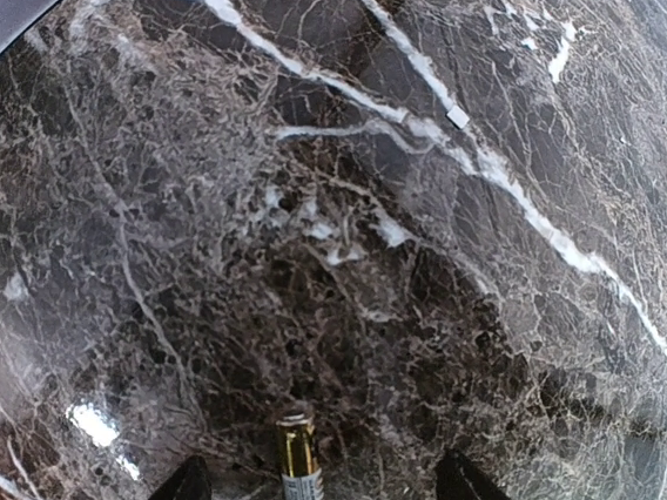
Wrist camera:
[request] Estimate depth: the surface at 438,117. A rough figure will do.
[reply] approx. 11 centimeters
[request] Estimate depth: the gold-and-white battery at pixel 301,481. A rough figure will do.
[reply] approx. 9 centimeters
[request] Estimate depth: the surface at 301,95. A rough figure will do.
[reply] approx. 11 centimeters
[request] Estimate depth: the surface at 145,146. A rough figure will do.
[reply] approx. 10 centimeters
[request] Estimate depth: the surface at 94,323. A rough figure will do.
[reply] approx. 9 centimeters
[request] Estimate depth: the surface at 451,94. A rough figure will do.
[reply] approx. 12 centimeters
